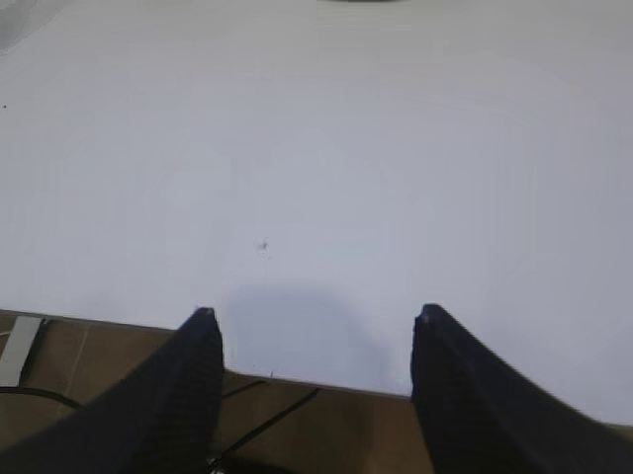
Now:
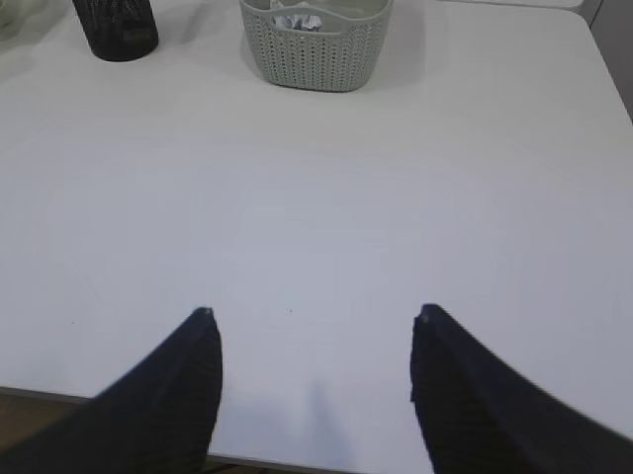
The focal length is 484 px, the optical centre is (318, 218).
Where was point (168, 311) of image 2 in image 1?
[232, 248]
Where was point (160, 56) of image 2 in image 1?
out of view
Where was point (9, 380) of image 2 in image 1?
[99, 313]
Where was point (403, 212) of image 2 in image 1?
[460, 139]
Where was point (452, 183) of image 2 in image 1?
[515, 103]
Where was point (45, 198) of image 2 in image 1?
[107, 140]
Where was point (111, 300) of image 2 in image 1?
[179, 239]
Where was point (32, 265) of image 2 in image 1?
[104, 206]
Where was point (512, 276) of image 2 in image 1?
[577, 204]
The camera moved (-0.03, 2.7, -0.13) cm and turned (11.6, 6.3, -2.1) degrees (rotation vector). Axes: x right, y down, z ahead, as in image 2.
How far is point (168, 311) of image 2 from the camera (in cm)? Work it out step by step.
Same point in image 1: (232, 248)
Lens distortion: small
With the camera's turn undone = (232, 248) rotated by (-11.6, -6.3, 2.1) degrees = (169, 347)
Shift in y = 347 − 311 = 36 px
Pixels from centre = 347 − 218 = 129 px
Depth = (focal length × move down − pixels from centre × move ahead) ÷ shift = (484 × 2.7 − 129 × (-0.13)) ÷ 36 = (1306.8 − (-16.77)) ÷ 36 = 1323.57 ÷ 36 = 36.8 cm
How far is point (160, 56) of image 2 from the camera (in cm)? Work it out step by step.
Same point in image 1: out of view, so can't triangulate
Depth by eye ≈ 56.9 cm
